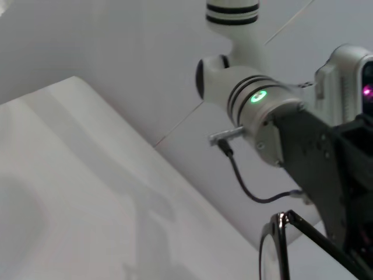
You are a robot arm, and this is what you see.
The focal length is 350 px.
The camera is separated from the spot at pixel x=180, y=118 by 70 cm.
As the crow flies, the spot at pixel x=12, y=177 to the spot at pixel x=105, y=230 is 12 cm.
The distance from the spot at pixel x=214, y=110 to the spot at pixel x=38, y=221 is 40 cm.
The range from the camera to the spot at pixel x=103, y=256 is 39 cm.
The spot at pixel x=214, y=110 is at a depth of 69 cm.
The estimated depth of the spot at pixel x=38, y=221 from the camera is 37 cm.
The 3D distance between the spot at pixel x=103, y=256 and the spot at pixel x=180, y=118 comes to 36 cm.
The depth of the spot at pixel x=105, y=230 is 43 cm.
